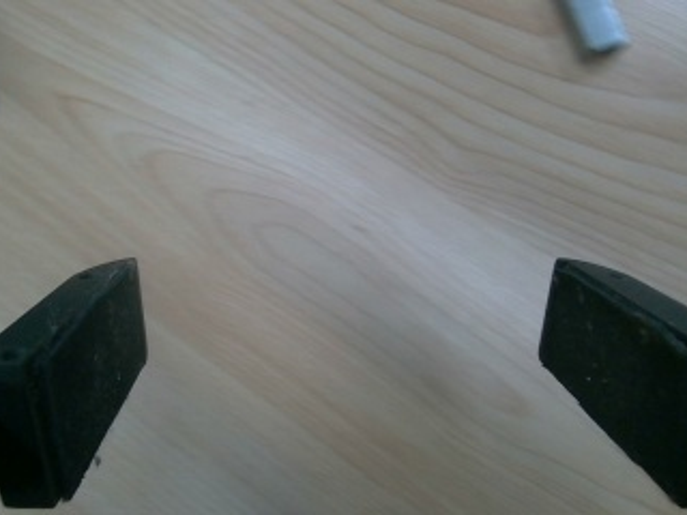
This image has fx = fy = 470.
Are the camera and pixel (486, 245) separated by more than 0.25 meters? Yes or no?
no

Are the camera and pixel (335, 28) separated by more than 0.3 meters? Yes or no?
no

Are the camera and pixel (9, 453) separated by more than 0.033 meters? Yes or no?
yes

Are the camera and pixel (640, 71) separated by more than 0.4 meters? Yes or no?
no

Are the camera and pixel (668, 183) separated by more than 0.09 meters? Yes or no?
yes

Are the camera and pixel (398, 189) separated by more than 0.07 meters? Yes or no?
yes

